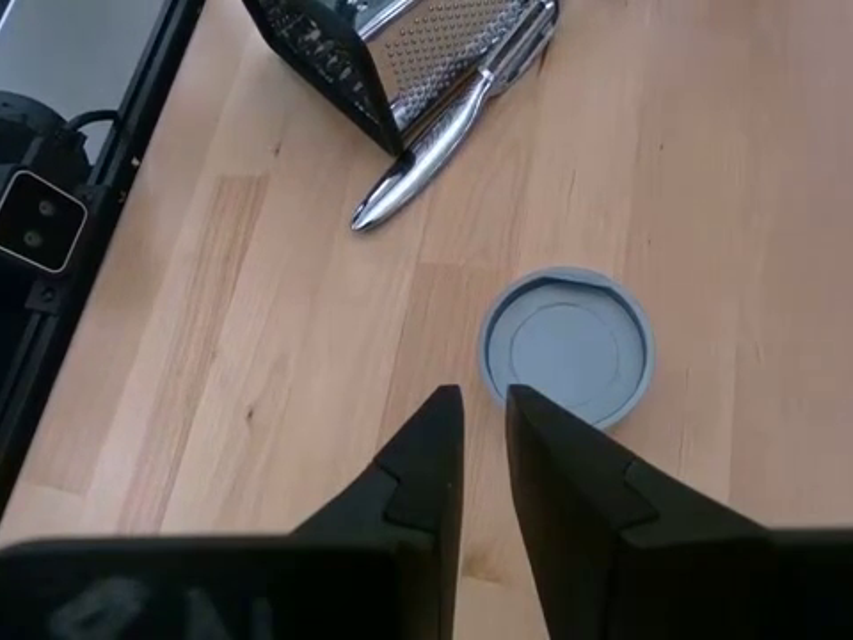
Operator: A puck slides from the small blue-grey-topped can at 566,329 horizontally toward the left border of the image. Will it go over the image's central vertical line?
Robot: yes
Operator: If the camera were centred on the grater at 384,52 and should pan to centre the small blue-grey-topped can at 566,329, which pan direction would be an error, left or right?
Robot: left
